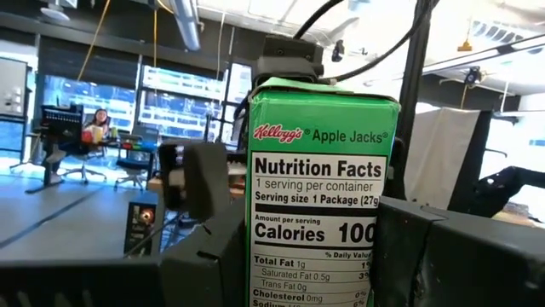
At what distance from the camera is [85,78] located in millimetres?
3788

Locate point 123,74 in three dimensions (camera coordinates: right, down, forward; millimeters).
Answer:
(-2159, -1160, 3891)

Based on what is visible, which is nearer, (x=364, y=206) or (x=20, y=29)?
(x=364, y=206)

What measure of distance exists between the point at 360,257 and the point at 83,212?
12.175 ft

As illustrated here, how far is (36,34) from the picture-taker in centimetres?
362.3

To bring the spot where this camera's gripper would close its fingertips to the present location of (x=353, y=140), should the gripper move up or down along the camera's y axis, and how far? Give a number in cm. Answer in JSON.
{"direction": "up", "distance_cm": 2.3}

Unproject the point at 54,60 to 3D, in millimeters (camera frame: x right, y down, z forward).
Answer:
(-2992, -1301, 3688)

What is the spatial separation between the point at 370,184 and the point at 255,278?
42 mm

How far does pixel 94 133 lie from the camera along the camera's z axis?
357.6 centimetres

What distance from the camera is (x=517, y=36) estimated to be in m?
2.827

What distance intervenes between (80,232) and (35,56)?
268.0 cm

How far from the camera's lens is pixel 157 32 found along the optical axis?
12.897 ft

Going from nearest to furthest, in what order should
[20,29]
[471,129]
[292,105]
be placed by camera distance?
[292,105], [471,129], [20,29]

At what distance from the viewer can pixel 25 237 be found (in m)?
2.348

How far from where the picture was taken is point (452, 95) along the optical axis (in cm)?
433.1

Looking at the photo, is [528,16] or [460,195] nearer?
[460,195]

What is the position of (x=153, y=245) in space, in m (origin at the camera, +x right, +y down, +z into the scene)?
(-0.909, 0.666, 2.045)

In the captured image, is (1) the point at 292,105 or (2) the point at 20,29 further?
(2) the point at 20,29

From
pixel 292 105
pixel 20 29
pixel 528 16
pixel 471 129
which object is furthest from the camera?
pixel 20 29

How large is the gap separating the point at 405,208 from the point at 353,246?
1.8 centimetres

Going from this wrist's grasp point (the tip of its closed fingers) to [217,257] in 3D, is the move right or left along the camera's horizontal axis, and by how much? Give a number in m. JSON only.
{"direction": "left", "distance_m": 0.022}

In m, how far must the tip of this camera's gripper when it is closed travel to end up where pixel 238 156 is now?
0.284

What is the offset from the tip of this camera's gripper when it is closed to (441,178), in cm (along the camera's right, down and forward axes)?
(141.3, 17.4, 222.7)

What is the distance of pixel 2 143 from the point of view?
3610mm

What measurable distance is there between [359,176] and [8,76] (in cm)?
504.1

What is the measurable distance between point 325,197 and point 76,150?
4.354 m

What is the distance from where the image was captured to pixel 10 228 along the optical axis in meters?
2.446
